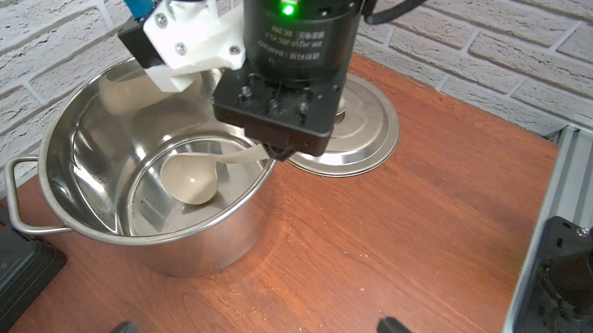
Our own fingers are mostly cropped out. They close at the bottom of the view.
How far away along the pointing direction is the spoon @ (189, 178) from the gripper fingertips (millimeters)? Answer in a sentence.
The gripper's remaining advance to be level with the spoon @ (189, 178) is 278mm.
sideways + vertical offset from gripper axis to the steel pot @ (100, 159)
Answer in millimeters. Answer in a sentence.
The in-plane displacement from the gripper axis to the steel pot @ (100, 159) amounts to 220mm left and 38mm down.
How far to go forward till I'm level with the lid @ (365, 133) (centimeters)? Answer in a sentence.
Looking down the gripper's axis, the fingertips are behind the lid @ (365, 133) by 38cm.
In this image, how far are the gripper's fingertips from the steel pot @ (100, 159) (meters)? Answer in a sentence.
From the fingertips, the distance to the steel pot @ (100, 159) comes to 0.34m.
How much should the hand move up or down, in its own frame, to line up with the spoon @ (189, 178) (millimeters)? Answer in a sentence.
The gripper's vertical error to the spoon @ (189, 178), expressed in its own frame, is 73mm down.
